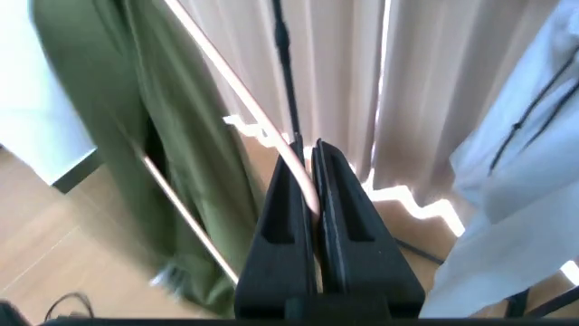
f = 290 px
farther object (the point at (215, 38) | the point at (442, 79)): the point at (215, 38)
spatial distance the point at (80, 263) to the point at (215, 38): 1123 millimetres
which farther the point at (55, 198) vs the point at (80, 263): the point at (55, 198)
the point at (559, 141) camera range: 291 millimetres
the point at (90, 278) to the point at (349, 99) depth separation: 265 millimetres
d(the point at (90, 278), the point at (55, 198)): 572 millimetres
